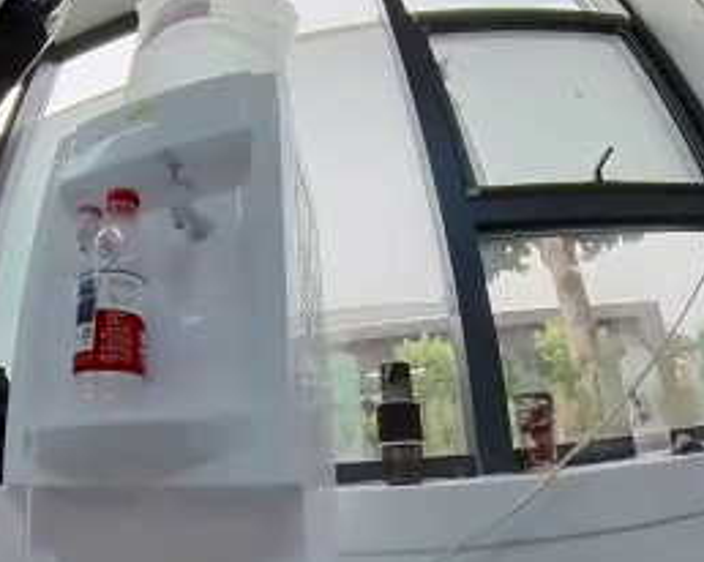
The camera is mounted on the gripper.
So how far away from us is point x=326, y=39 in this picture? Tell me briefly.
Roughly 151 centimeters from the viewpoint.
Tell me how far into the scene the small red-labelled bottle sits, measured from the camera. Tell me briefly. If it isn't there, say skip.
Estimated at 31 centimeters.
